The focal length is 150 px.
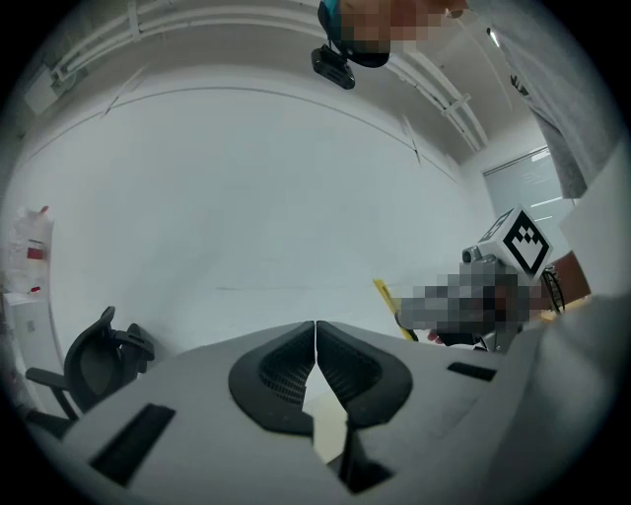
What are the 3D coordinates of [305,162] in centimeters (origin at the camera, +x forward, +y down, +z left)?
(60.3, -39.3, 3.7)

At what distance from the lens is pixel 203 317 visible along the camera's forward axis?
0.41 metres

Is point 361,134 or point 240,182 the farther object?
point 361,134

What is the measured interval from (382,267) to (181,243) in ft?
2.70

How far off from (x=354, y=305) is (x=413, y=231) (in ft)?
1.89

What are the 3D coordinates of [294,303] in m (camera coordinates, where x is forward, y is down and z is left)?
(0.513, 0.190, 0.068)

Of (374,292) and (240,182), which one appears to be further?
(374,292)

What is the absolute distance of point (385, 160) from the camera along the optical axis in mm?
790

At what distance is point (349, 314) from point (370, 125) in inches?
46.35

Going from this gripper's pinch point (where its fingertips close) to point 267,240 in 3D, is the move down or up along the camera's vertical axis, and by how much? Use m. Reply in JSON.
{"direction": "up", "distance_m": 0.090}

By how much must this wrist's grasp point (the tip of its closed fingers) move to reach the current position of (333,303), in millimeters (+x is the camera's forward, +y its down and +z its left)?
(454, 155, -72)

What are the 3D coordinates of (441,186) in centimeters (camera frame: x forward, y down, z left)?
(101.6, -56.4, -113.0)

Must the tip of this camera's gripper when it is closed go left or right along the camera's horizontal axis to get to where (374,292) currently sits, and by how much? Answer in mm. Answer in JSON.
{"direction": "right", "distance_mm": 268}

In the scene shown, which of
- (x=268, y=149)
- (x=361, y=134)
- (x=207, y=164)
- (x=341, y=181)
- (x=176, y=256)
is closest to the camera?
(x=176, y=256)

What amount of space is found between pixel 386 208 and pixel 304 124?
0.62 meters

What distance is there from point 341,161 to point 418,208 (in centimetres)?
59.2

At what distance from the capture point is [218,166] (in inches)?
18.93

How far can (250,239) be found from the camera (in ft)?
1.62

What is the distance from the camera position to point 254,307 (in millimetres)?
469

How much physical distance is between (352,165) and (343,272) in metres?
0.55

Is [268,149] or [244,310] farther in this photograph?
[268,149]

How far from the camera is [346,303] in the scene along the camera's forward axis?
58.1 cm

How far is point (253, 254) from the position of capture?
490mm

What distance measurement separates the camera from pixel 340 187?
645mm

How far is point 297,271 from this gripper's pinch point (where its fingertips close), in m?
0.43

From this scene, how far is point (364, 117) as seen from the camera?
810 mm

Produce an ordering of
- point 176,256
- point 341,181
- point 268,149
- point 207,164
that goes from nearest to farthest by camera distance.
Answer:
1. point 176,256
2. point 207,164
3. point 268,149
4. point 341,181
